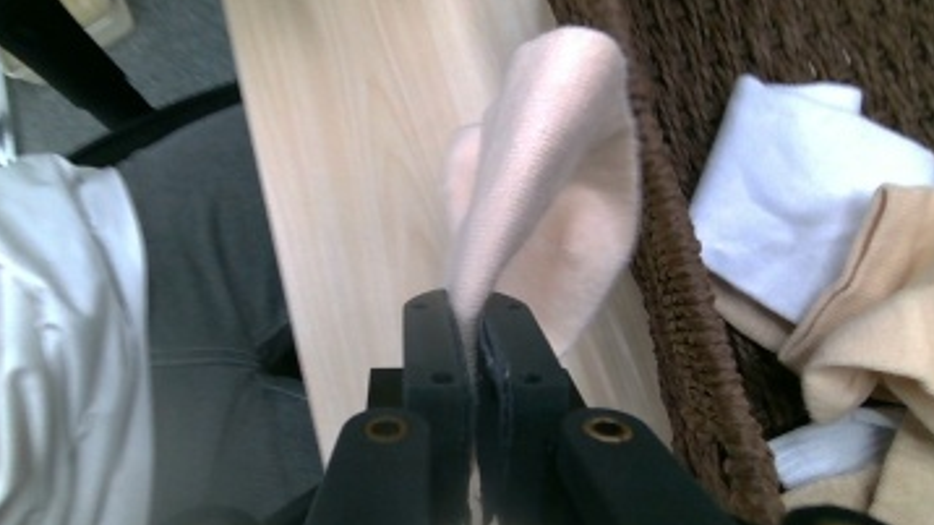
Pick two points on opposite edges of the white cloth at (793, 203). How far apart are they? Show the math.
Actual span ≈ 7.7 cm
Opposite edges: (732, 283), (860, 119)
Apparent span = √((860 − 732)² + (283 − 119)²) = 208 px
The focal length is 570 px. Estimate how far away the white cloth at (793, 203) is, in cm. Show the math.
Depth = focal length × actual span ÷ apparent span = 570 × 7.7 ÷ 208 = 21.1 cm
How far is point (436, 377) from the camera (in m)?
0.08
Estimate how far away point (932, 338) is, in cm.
16.9
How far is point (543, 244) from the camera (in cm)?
14.4
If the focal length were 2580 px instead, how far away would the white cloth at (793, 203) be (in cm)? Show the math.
Depth = focal length × actual span ÷ apparent span = 2580 × 7.7 ÷ 208 = 95.5 cm
